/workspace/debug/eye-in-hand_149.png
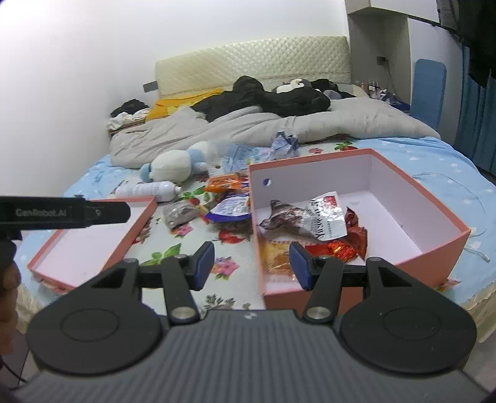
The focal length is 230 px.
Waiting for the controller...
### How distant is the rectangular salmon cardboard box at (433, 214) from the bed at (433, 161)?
About 49.1 centimeters

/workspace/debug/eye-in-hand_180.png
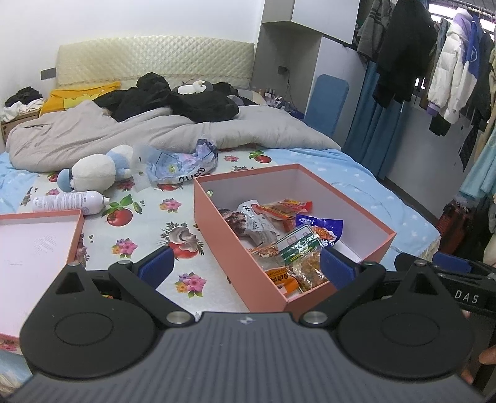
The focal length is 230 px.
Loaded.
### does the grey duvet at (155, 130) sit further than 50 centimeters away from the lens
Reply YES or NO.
YES

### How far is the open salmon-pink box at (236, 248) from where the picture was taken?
About 36.0 centimeters

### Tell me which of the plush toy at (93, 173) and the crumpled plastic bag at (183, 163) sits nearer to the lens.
The plush toy

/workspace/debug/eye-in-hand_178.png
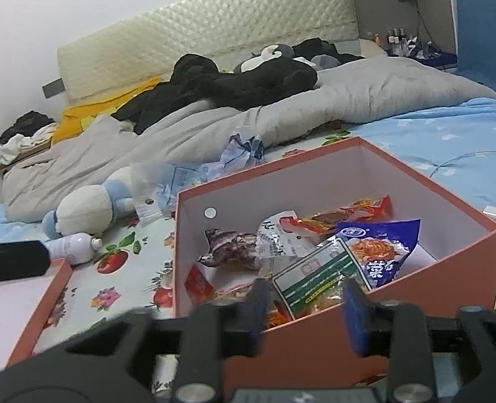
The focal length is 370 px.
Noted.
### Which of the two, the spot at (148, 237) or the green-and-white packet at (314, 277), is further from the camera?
The spot at (148, 237)

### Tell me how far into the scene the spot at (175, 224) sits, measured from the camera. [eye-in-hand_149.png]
About 53.7 centimeters

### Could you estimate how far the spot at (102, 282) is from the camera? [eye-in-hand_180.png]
About 7.7 centimeters

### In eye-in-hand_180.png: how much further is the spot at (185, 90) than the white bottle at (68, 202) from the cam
About 107.1 centimeters

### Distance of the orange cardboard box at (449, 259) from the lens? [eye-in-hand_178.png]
About 27.1 centimeters

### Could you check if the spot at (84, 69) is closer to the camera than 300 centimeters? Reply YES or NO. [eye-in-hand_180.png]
YES

